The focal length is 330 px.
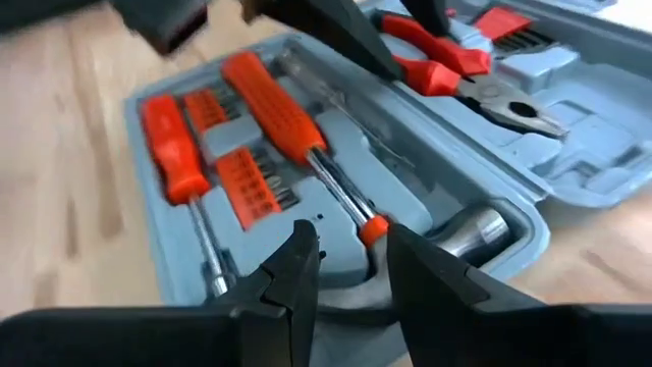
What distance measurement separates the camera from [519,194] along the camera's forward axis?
115 mm

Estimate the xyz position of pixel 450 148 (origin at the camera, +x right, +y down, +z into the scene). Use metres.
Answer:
(0.051, -0.015, 0.135)

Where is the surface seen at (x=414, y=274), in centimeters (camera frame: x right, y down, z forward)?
(2.2, 2.2, 8.2)

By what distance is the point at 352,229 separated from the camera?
0.393 feet

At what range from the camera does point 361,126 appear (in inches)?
6.43

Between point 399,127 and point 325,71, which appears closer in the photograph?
point 399,127

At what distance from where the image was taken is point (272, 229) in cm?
12.4

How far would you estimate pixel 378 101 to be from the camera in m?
0.160

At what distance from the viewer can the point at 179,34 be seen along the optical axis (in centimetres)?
13.7

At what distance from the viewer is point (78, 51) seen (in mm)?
286

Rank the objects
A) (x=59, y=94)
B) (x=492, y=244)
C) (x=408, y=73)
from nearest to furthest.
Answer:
(x=492, y=244) < (x=408, y=73) < (x=59, y=94)

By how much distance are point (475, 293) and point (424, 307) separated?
0.016m

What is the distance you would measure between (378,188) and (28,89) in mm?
289

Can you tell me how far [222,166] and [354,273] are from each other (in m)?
0.077

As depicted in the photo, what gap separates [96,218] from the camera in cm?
15.9

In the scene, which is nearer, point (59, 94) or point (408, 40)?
point (408, 40)

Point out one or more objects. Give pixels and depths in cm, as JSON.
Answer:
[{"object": "red-collared hammer shaft", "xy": [341, 199], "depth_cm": 12.9}]

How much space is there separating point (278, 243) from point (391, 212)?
4.3 centimetres
